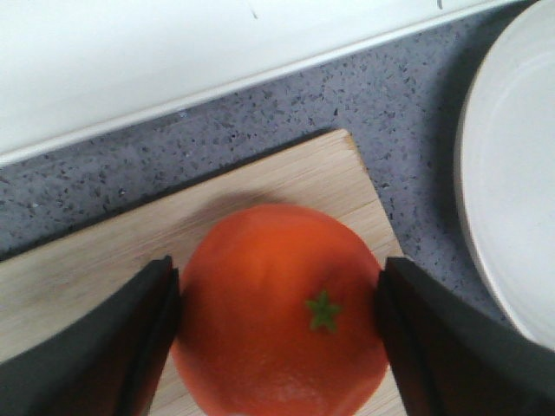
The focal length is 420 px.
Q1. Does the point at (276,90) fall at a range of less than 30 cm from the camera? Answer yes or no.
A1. yes

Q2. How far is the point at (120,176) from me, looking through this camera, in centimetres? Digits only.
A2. 16.9

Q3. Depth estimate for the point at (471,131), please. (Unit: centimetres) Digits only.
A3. 19.3

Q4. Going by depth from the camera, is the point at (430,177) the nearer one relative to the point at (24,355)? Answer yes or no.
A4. no

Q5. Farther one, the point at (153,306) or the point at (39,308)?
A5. point at (39,308)

